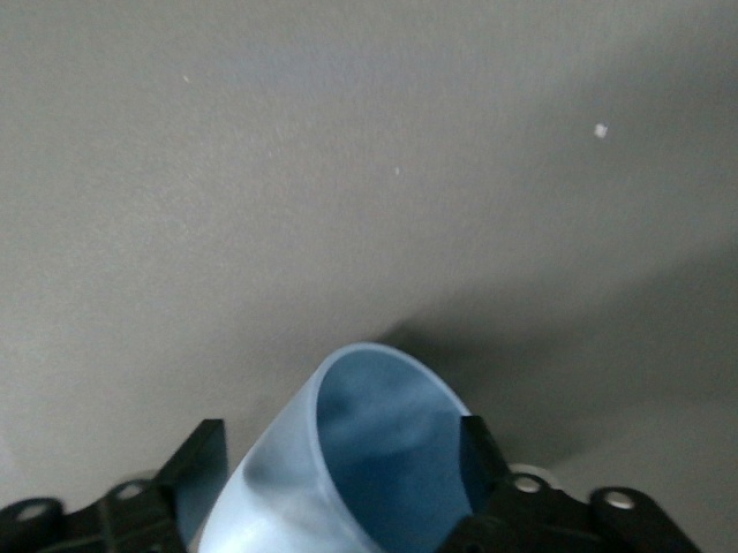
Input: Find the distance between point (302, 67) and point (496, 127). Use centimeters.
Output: 6.8
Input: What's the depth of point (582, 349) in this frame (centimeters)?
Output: 15.8
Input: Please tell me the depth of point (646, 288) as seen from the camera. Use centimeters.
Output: 14.7
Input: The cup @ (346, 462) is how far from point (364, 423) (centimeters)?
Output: 1.8
